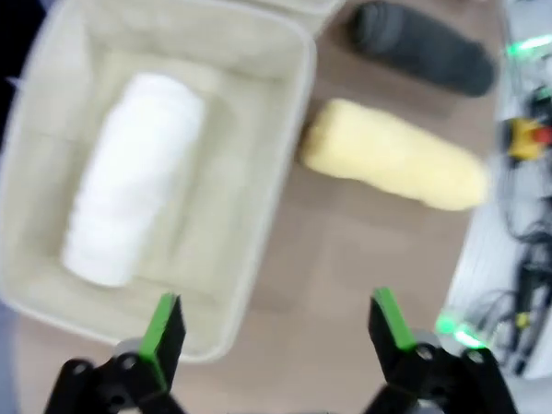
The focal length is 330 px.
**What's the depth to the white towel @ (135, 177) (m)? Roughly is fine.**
0.28

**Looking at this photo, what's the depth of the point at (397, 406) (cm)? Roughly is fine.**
7

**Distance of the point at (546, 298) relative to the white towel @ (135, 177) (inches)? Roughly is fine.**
40

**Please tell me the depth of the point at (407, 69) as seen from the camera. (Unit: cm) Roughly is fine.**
36

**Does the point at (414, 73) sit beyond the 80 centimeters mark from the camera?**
No.

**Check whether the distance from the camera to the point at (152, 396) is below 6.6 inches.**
Yes.

